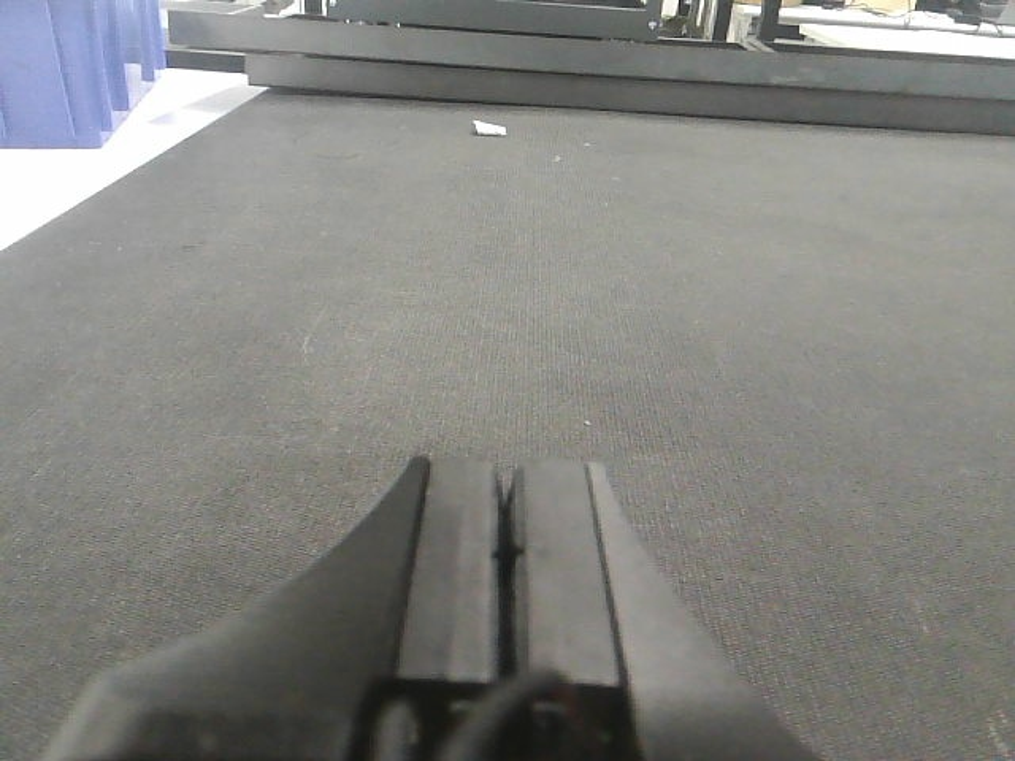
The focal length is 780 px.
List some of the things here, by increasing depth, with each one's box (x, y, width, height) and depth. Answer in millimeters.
blue plastic bin: [0, 0, 165, 147]; 812 mm
gray metal frame: [170, 13, 845, 122]; 941 mm

